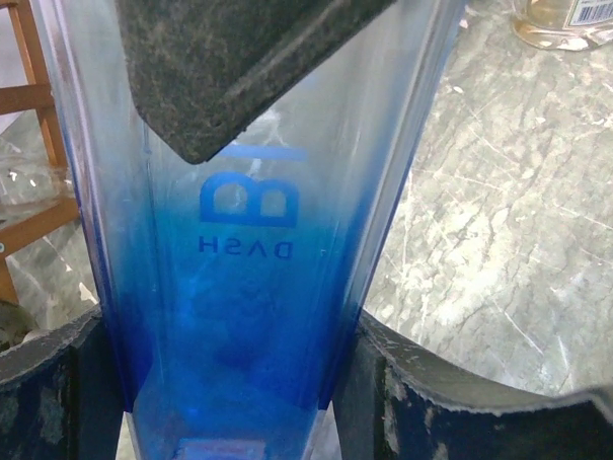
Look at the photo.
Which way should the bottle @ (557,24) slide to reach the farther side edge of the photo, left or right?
Left.
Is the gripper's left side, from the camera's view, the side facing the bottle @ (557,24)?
No.
